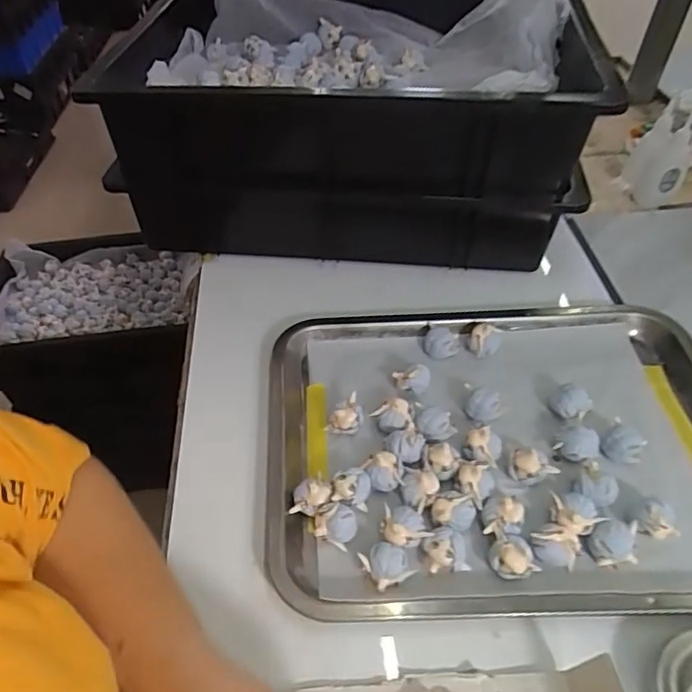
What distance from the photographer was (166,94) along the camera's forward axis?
46.5 centimetres

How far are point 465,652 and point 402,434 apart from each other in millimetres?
148

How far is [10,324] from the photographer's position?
36.65 inches

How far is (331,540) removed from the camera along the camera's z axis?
0.370m

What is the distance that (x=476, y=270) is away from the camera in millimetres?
580

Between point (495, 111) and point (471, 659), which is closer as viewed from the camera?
point (471, 659)

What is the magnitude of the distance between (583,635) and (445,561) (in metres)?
0.091

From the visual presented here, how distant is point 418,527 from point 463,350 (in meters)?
0.192

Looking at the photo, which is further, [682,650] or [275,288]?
[275,288]

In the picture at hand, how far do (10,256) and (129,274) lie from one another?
22.9cm

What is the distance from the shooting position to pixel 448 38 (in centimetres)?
66.2

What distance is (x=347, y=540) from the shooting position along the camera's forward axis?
0.365 m

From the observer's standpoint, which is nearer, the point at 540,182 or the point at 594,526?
the point at 594,526

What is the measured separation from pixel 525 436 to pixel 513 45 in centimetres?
39.3

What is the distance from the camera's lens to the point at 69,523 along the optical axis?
32.2 cm

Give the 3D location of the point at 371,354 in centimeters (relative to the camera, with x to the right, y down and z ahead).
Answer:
(2.1, 0.9, 49.4)

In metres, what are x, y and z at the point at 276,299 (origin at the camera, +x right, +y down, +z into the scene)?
(-0.078, -0.049, 0.594)

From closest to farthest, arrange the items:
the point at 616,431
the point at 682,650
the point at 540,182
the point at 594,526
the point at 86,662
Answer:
1. the point at 86,662
2. the point at 682,650
3. the point at 594,526
4. the point at 616,431
5. the point at 540,182

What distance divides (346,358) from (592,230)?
33.0cm

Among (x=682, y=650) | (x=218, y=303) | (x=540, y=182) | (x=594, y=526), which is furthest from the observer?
(x=218, y=303)

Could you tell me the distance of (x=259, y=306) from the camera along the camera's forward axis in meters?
0.595

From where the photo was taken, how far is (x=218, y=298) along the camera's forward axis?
58.7cm

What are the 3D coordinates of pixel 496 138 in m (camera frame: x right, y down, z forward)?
(0.124, -0.173, 0.491)
